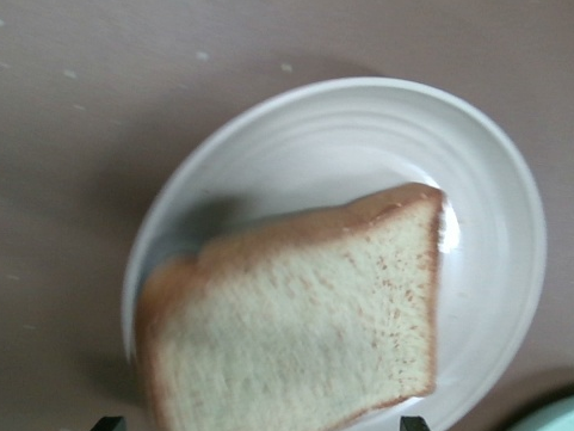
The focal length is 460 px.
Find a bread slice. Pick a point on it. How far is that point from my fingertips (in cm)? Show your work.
Where the fingertips would meet: at (265, 426), depth ≈ 16.4 cm
Bread slice: at (278, 334), depth ≈ 19.0 cm
Forward = object depth - fingertip depth = 19.0 - 16.4 = 2.6 cm
Right of the fingertips ≈ 0.4 cm
Down from the fingertips ≈ -2.8 cm
Straight-line distance = √(forward² + right² + down²) = √(2.6² + 0.4² + (-2.8)²) = 3.8 cm
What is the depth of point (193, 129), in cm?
19.1
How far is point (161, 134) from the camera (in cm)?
18.8
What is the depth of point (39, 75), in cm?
16.9
